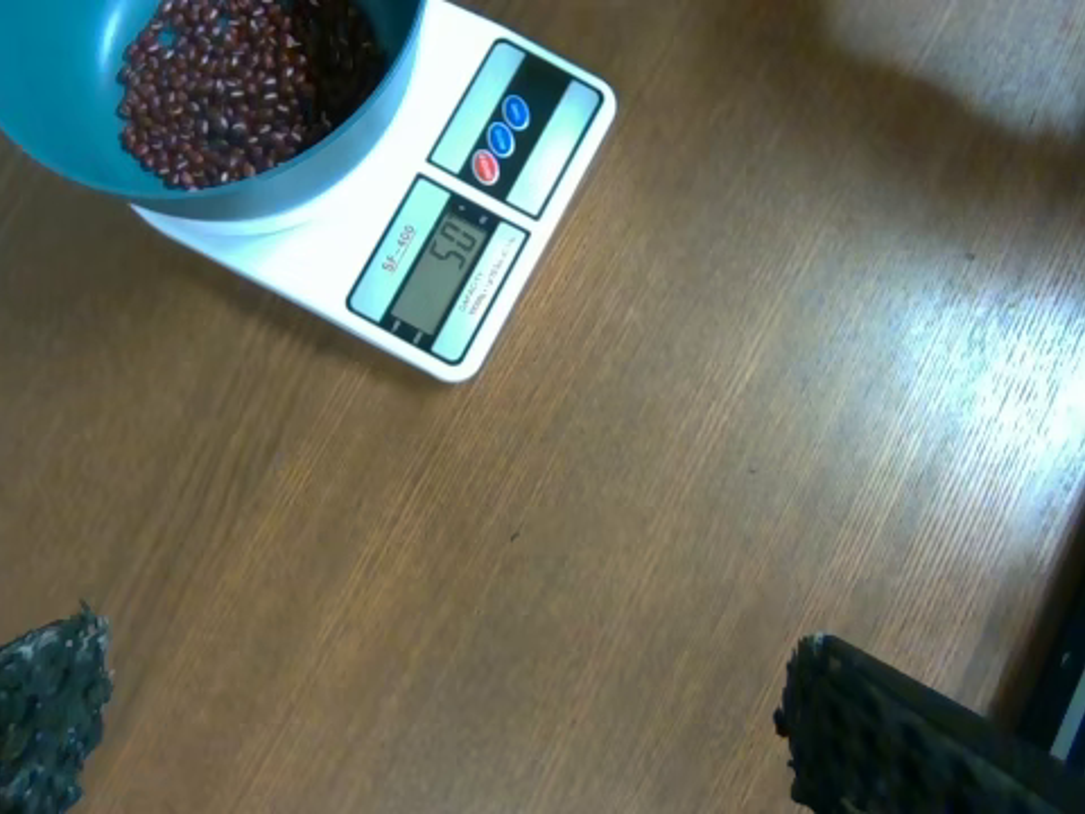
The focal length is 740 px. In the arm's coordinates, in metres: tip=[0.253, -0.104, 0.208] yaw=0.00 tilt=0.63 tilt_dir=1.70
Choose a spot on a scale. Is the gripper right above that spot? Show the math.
Scale: at (471, 215)
Where the gripper would land: (500, 577)
Error right in the image ≈ -0.013 m
Error up in the image ≈ 0.153 m
Image right, in the arm's axes = (cos(yaw), sin(yaw)) = (cos(0.00), sin(0.00)) = (1.000, 0.000)
Image up, in the arm's axes = (-sin(yaw), cos(yaw)) = (0.000, 1.000)
Move = error right × image right + error up × image up = -0.013 × (1.000, 0.000) + 0.153 × (0.000, 1.000) = (-0.013, 0.153) m
Goal = tip + move = (0.253, -0.104) + (-0.013, 0.153) = (0.240, 0.049) m
Distance to move = √((-0.013)² + 0.153²) = 0.154 m
Lined up (within 0.02 m)? 0.154 ≥ 0.02, so no
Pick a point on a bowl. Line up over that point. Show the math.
Bowl: at (28, 114)
Where the gripper would land: (500, 577)
Error right in the image ≈ -0.167 m
Error up in the image ≈ 0.163 m
Image right, in the arm's axes = (cos(yaw), sin(yaw)) = (cos(0.00), sin(0.00)) = (1.000, 0.000)
Image up, in the arm's axes = (-sin(yaw), cos(yaw)) = (0.000, 1.000)
Move = error right × image right + error up × image up = -0.167 × (1.000, 0.000) + 0.163 × (0.000, 1.000) = (-0.167, 0.163) m
Goal = tip + move = (0.253, -0.104) + (-0.167, 0.163) = (0.086, 0.059) m
Distance to move = √((-0.167)² + 0.163²) = 0.233 m
Lined up before the move (within 0.02 m)? 0.233 ≥ 0.02, so no
